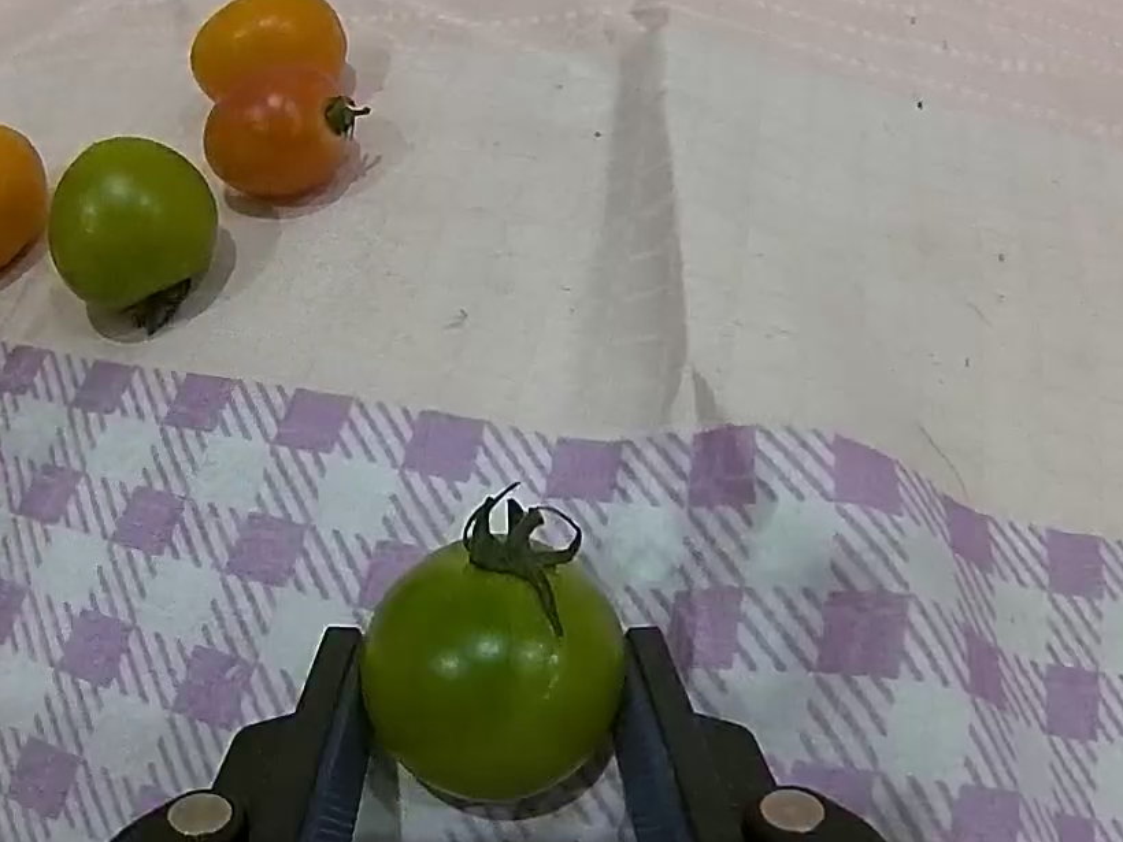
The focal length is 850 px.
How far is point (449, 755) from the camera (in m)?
0.102
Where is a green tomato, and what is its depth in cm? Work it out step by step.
Location: (489, 652)
Opposite edges: (394, 756), (591, 583)
Span in the image = √((591 − 394)² + (756 − 583)²) = 262 px
True span ≈ 3.4 cm
Depth = focal length × true span / span in the image = 850 × 3.4 / 262 = 11.0 cm
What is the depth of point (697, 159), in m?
0.180
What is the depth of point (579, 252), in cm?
17.1
